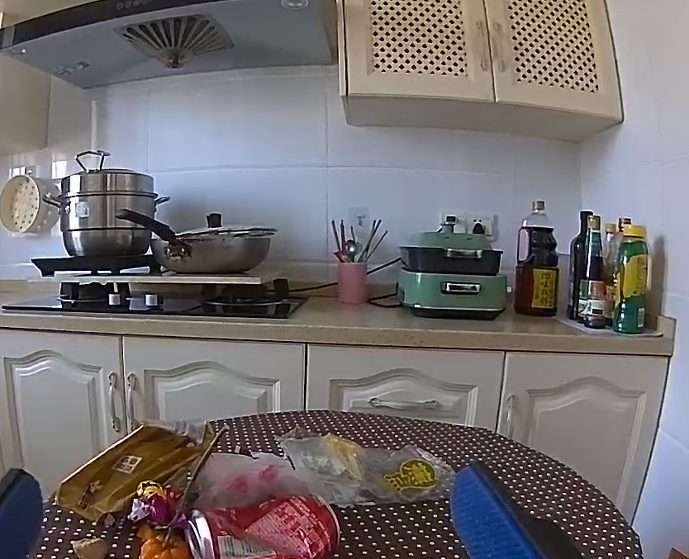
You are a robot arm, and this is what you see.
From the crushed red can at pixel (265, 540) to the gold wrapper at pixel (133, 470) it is 13.6 centimetres.
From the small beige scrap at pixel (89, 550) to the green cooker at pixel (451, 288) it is 92.6 centimetres.
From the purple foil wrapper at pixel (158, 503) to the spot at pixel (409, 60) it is 118.7 centimetres.
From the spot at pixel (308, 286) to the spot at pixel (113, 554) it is 124.7 centimetres.
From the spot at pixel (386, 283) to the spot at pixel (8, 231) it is 137.2 centimetres.
